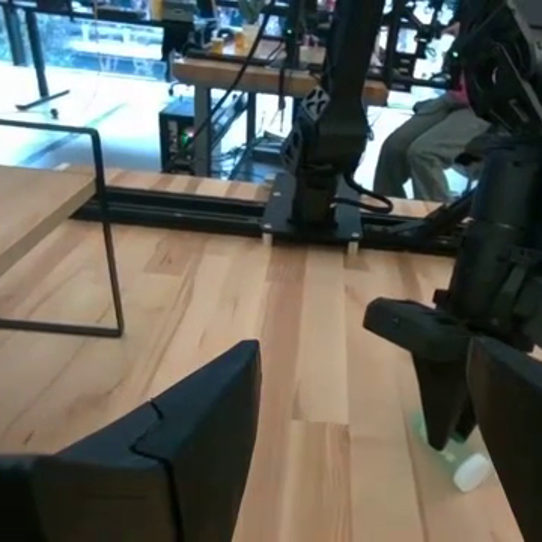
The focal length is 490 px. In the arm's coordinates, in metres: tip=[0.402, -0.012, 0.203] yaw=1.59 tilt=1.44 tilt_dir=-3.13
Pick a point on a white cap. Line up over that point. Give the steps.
White cap: at (473, 471)
Where the gripper would land: below the picture
Error right in the picture ≈ 0.119 m
Error up in the picture ≈ 0.150 m
Picture right, in the arm's axes = (cos(yaw), sin(yaw)) = (cos(1.59), sin(1.59)) = (-0.019, 1.000)
Picture up, in the arm's axes = (-sin(yaw), cos(yaw)) = (-1.000, -0.019)
Move = error right * picture right + error up * picture up = 0.119 * (-0.019, 1.000) + 0.150 * (-1.000, -0.019) = (-0.152, 0.116) m
New position = tip + move = (0.402, -0.012) + (-0.152, 0.116) = (0.250, 0.104) m
Distance to move = sqrt((-0.152)^2 + 0.116^2) = 0.191 m
Lined up before the move (within 0.02 m)? 0.191 >= 0.02, so no
